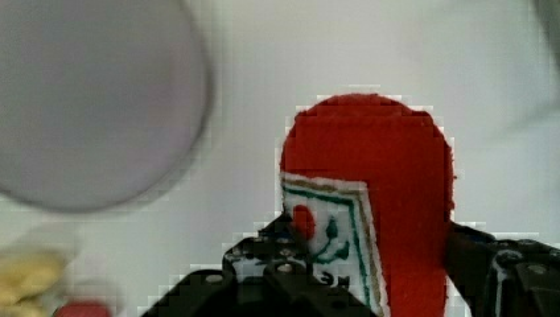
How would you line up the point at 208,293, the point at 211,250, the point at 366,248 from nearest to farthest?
the point at 208,293 < the point at 366,248 < the point at 211,250

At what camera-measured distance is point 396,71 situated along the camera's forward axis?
35.9 centimetres

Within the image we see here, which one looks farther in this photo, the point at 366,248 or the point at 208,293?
the point at 366,248

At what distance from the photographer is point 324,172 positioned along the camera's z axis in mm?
151

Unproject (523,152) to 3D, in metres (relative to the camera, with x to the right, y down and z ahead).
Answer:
(0.202, -0.003, 0.347)

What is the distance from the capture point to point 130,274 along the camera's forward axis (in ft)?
1.06

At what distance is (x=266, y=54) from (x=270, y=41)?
0.043 feet

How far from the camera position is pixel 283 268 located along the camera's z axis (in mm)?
109

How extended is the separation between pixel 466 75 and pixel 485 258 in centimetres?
27.6

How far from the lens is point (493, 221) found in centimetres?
33.5

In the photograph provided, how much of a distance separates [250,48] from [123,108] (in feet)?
0.39

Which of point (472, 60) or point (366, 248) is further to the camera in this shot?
point (472, 60)

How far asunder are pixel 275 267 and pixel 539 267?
7.2 cm

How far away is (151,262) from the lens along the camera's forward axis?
325 millimetres

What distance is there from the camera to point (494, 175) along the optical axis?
0.34 meters

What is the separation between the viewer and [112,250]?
1.073 feet

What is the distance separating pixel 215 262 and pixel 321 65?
7.45 inches

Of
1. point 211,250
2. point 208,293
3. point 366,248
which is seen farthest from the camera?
point 211,250

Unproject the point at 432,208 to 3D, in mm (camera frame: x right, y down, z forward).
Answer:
(55, 20, 152)

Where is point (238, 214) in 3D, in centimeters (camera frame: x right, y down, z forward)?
(-3.9, 4.8, 33.1)

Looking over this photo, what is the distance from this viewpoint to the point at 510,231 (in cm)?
33.4

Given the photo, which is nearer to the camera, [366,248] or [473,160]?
[366,248]

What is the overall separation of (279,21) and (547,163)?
0.26m
